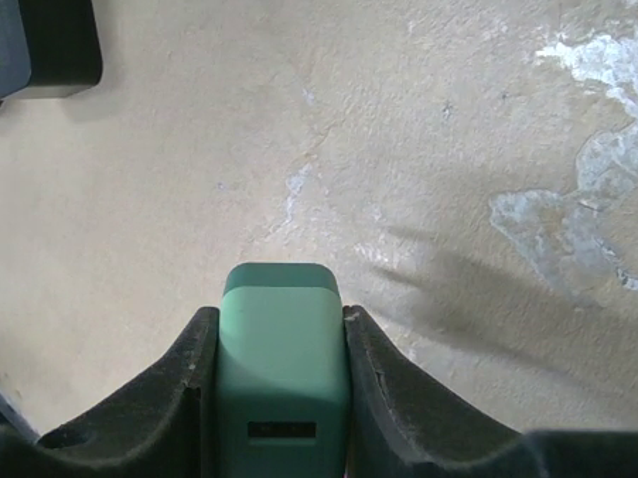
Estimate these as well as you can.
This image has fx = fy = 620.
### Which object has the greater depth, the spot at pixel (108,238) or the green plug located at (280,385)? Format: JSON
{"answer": "spot at pixel (108,238)"}

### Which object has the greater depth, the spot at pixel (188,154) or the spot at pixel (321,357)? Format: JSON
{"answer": "spot at pixel (188,154)"}

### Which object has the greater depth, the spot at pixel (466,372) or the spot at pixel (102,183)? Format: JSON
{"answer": "spot at pixel (102,183)"}

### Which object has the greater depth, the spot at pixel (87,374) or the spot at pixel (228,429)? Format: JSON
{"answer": "spot at pixel (87,374)"}

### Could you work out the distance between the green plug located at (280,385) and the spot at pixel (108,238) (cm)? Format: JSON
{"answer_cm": 19.7}

